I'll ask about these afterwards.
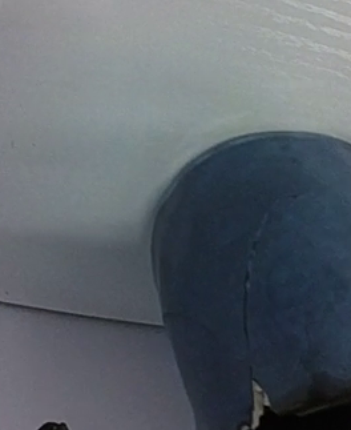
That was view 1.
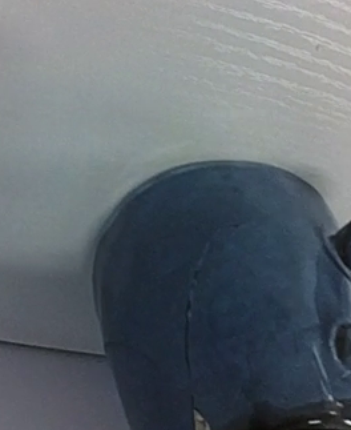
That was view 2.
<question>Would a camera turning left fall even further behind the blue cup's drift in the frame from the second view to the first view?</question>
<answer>yes</answer>
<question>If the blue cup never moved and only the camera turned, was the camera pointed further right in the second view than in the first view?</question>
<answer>yes</answer>
